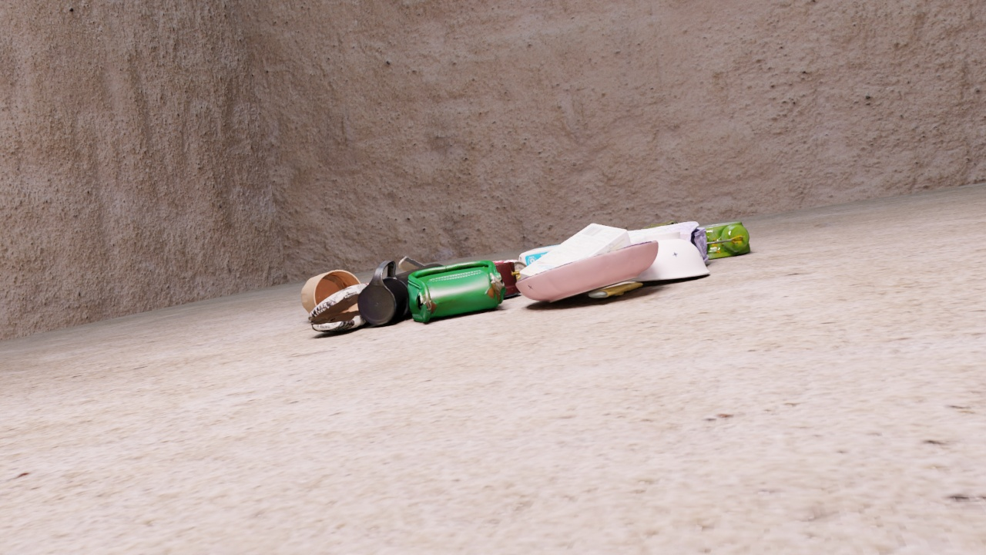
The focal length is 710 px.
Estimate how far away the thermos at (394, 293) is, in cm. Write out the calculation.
Edge pixels: (414, 260), (368, 324)
Real size parallel to the image plane ≈ 12.2 cm
Size in the image = √((414 − 368)² + (324 − 260)²) = 79 px
Distance = focal length × real size ÷ size in the image = 710 × 12.2 ÷ 79 = 109.6 cm
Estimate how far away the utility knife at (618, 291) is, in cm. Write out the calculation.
Edge pixels: (589, 297), (642, 284)
Real size parallel to the image plane ≈ 7.2 cm
Size in the image = √((642 − 589)² + (297 − 284)²) = 55 px
Distance = focal length × real size ÷ size in the image = 710 × 7.2 ÷ 55 = 92.9 cm
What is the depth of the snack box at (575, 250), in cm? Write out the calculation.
Edge pixels: (520, 272), (630, 239)
Real size parallel to the image plane ≈ 17.5 cm
Size in the image = √((630 − 520)² + (272 − 239)²) = 115 px
Distance = focal length × real size ÷ size in the image = 710 × 17.5 ÷ 115 = 108.0 cm
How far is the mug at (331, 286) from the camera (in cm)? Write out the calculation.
Edge pixels: (302, 306), (354, 275)
Real size parallel to the image plane ≈ 10.4 cm
Size in the image = √((354 − 302)² + (306 − 275)²) = 61 px
Distance = focal length × real size ÷ size in the image = 710 × 10.4 ÷ 61 = 121.0 cm
